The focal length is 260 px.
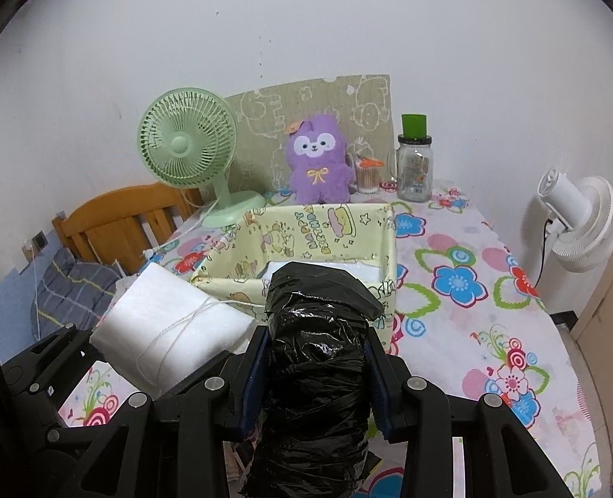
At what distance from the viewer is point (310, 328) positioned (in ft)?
0.301

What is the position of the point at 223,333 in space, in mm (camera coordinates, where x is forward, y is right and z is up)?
(123, -42, -42)

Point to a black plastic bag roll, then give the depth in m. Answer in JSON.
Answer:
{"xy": [316, 379], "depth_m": 0.082}

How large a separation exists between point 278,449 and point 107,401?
0.313m

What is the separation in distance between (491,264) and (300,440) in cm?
37.5

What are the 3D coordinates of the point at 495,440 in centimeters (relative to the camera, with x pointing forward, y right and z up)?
(4.0, 4.9, -4.8)

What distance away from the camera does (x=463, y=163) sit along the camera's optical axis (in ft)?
1.863

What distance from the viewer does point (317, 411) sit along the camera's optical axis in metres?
0.076

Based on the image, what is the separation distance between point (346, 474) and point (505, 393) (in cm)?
20.8

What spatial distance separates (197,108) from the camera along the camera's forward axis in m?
0.399

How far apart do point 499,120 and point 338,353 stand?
2.380 feet

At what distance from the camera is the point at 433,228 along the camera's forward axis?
1.385ft

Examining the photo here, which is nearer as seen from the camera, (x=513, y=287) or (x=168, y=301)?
(x=168, y=301)

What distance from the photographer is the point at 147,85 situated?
0.546 meters

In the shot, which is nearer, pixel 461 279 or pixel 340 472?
pixel 340 472

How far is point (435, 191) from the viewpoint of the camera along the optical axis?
1.814 feet

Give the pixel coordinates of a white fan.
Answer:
[579,223]

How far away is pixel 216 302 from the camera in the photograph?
0.442 ft

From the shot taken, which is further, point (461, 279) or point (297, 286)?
point (461, 279)
